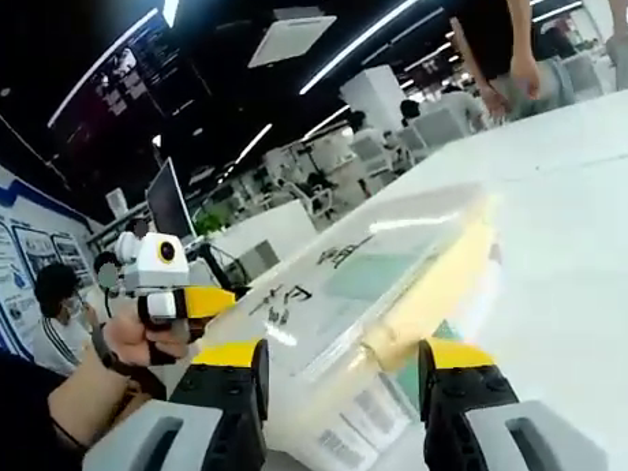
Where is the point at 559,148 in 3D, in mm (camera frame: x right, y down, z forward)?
(453, -155, 376)

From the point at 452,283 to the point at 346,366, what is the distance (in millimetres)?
75

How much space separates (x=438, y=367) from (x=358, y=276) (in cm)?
8.7

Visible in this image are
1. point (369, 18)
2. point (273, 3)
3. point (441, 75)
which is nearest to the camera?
point (273, 3)

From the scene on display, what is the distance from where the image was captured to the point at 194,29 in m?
2.193

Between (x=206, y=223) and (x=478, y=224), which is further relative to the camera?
(x=206, y=223)

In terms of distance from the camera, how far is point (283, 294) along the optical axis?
200 mm

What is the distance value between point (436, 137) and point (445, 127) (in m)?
0.135

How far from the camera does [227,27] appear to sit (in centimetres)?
242.8

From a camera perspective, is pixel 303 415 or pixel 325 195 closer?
pixel 303 415

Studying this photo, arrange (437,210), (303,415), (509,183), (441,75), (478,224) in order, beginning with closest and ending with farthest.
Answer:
(303,415), (478,224), (437,210), (509,183), (441,75)

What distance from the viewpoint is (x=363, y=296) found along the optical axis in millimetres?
141

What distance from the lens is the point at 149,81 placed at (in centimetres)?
66.6

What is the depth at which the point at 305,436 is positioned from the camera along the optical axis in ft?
0.350

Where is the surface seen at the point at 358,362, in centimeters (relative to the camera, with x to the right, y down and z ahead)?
(1.7, 5.3, 11.2)

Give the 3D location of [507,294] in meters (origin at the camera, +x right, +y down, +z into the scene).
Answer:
(0.157, 0.052, 0.197)

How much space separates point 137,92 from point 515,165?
0.997 m

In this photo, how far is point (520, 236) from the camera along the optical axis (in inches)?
9.89

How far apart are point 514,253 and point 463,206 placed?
0.397 ft

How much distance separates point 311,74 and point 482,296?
194.81 inches

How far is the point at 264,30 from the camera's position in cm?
270.0

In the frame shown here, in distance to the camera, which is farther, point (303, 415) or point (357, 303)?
point (357, 303)

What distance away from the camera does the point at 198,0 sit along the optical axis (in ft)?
5.943
